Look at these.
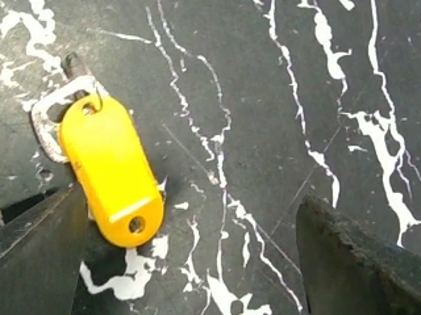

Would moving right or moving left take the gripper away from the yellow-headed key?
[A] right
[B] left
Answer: [A]
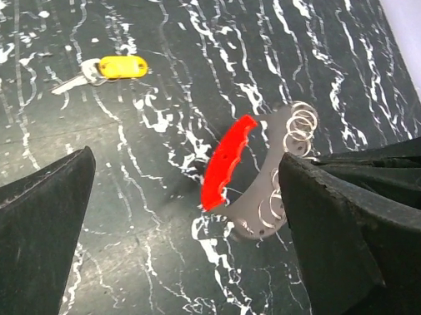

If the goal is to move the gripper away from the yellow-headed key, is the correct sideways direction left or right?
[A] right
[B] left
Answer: [A]
